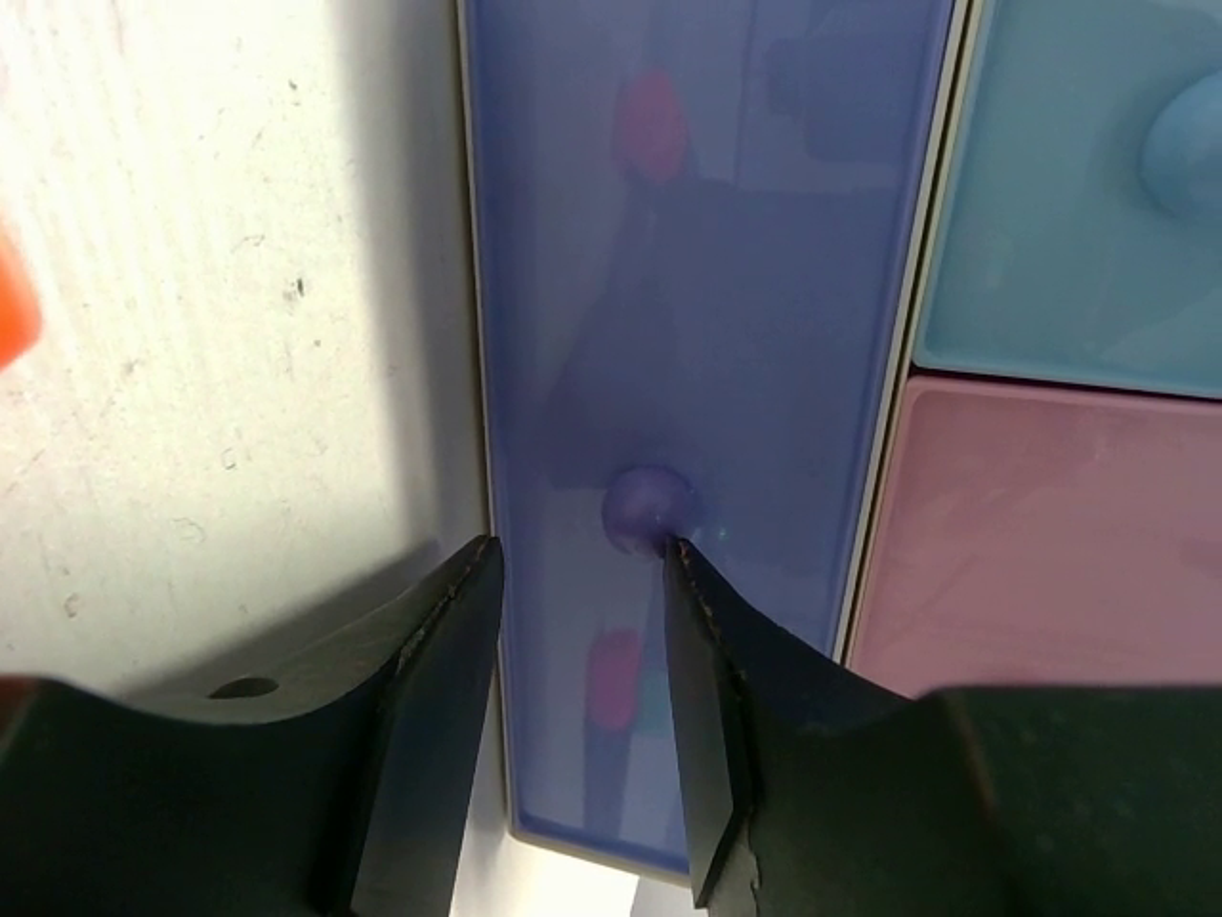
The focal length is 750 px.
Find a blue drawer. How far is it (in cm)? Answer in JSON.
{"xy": [697, 170], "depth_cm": 11.5}
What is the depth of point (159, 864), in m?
0.044
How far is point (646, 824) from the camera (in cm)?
19.1
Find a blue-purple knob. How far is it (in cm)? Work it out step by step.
Pixel: (652, 505)
Edge pixels: (602, 511), (695, 511)
Size in pixels = 695 - 602 = 93 px
Real size ~ 1.8 cm
Depth = focal length * real size / size in pixels = 750 * 1.8 / 93 = 14.5 cm
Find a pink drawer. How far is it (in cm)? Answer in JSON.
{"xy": [1051, 535], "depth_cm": 13.1}
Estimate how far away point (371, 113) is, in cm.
10.6
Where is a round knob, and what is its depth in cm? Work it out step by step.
Pixel: (1180, 157)
Edge pixels: (1181, 94), (1181, 216)
Size in pixels = 216 - 94 = 122 px
Real size ~ 1.5 cm
Depth = focal length * real size / size in pixels = 750 * 1.5 / 122 = 9.2 cm
